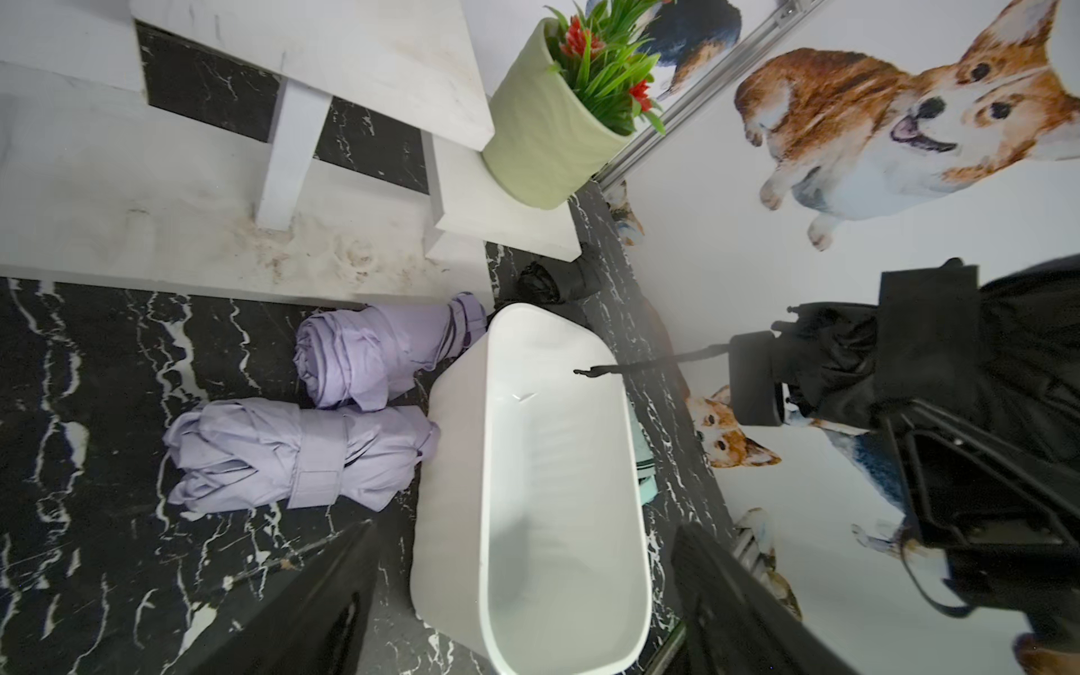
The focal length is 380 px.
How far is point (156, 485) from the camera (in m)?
0.242
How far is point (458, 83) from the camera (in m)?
0.209
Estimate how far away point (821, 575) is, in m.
0.609
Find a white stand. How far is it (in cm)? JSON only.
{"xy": [301, 108], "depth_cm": 23.9}
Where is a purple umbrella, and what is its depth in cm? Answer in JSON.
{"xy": [361, 352], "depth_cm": 30.2}
